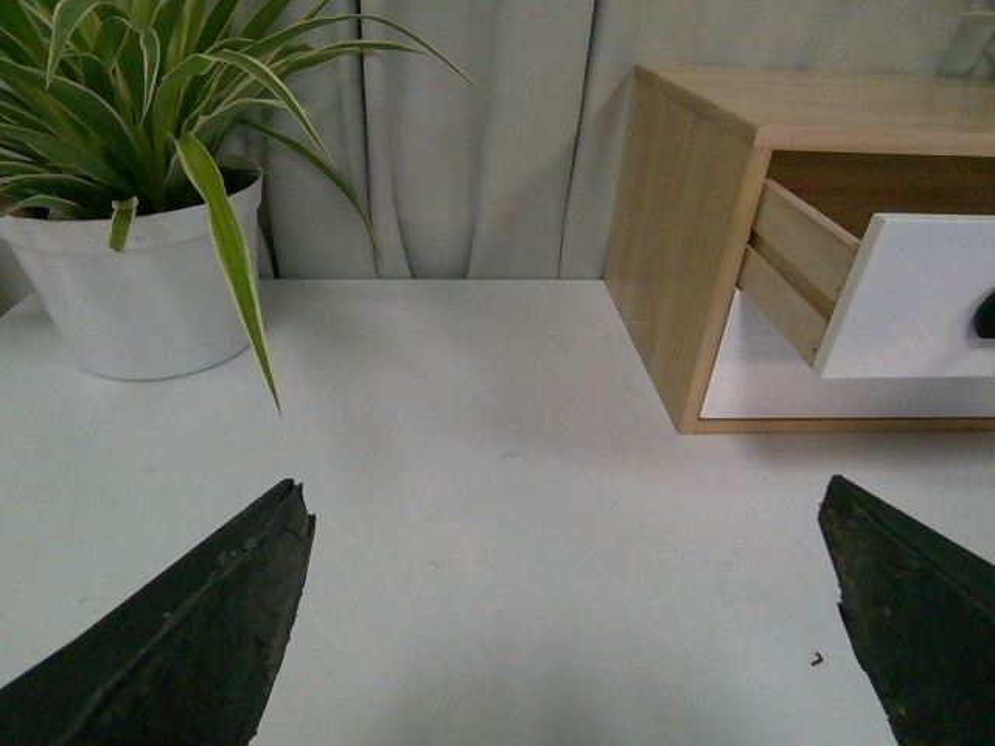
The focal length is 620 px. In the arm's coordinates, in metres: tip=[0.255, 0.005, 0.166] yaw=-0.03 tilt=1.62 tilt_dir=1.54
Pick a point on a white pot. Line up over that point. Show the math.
White pot: at (132, 280)
Going straight down, the gripper lands: below the image
Error right in the image ~ -0.250 m
Error up in the image ~ 0.315 m
Image right, in the arm's axes = (cos(yaw), sin(yaw)) = (cos(-0.03), sin(-0.03)) = (1.000, -0.030)
Image up, in the arm's axes = (-sin(yaw), cos(yaw)) = (0.030, 1.000)
Move = error right * image right + error up * image up = -0.250 * (1.000, -0.030) + 0.315 * (0.030, 1.000) = (-0.241, 0.323) m
Goal = tip + move = (0.255, 0.005) + (-0.241, 0.323) = (0.014, 0.328) m
Length of the move = sqrt((-0.241)**2 + 0.323**2) = 0.403 m
Lined up before moving (within 0.02 m)? 0.403 >= 0.02, so no
